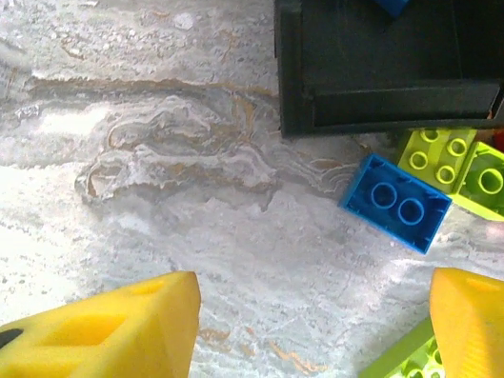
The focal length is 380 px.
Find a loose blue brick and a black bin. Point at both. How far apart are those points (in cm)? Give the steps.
Loose blue brick: pixel (396, 202), depth ≈ 19.4 cm
Black bin: pixel (399, 101), depth ≈ 17.7 cm
Difference in the image plane ≈ 5.0 cm
Depth difference = 19.4 - 17.7 = 1.7 cm
Distance = sqrt(difference in the image plane^2 + depth difference^2) = sqrt(5.0^2 + 1.7^2) = 5.3 cm
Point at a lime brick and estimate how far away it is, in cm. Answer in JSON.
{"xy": [408, 361], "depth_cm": 18.1}
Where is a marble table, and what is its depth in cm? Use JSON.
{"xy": [141, 111], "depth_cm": 20.4}
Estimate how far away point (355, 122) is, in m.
0.181
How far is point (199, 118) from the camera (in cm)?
20.7
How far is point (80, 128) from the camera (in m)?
0.200
